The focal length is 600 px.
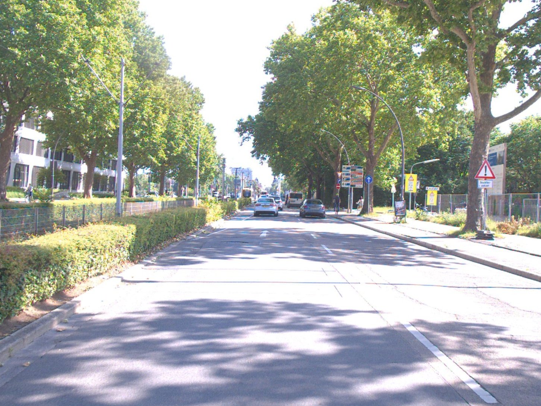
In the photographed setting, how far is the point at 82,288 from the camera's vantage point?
9.16m

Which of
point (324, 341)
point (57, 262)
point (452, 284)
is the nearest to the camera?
point (324, 341)

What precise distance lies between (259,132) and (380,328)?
222 feet

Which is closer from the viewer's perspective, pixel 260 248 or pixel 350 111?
pixel 260 248

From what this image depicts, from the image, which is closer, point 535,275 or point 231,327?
point 231,327

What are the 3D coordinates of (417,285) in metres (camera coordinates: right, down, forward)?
(2.57, 1.38, 10.51)

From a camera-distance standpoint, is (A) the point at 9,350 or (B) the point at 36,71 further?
(B) the point at 36,71

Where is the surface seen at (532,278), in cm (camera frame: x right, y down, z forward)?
(539, 147, 1235)

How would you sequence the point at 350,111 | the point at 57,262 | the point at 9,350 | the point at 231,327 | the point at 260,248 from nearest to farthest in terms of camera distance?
the point at 9,350
the point at 231,327
the point at 57,262
the point at 260,248
the point at 350,111

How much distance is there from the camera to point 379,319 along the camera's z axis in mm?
7492

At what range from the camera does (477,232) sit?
23.6 meters

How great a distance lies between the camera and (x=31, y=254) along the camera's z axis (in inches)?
281

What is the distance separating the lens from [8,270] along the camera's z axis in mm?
6468

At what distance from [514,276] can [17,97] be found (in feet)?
154

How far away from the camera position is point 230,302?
27.5 feet

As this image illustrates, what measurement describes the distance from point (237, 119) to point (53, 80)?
34.5 m

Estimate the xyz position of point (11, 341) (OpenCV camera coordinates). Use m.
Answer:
(-2.51, 1.28, 5.91)

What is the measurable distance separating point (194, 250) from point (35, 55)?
33.1 meters

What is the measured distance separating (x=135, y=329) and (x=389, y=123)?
152 feet

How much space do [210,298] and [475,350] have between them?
3962mm

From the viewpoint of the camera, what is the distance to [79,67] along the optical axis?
46.6 metres

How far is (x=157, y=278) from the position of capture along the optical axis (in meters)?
10.6

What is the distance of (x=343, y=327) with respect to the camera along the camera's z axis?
6.97 meters
